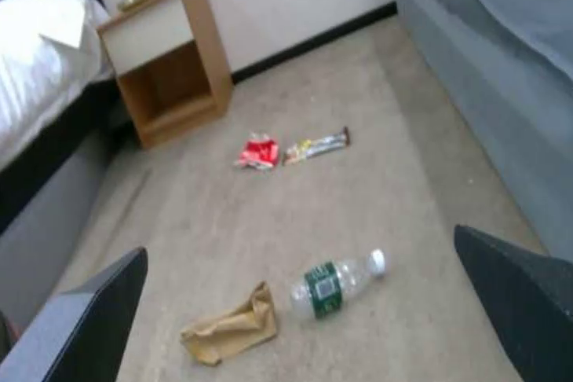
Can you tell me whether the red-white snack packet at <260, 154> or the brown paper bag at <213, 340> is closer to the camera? brown paper bag
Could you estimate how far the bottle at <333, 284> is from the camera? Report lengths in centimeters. 68.3
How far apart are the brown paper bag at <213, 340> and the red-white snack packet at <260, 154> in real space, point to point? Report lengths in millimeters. 604
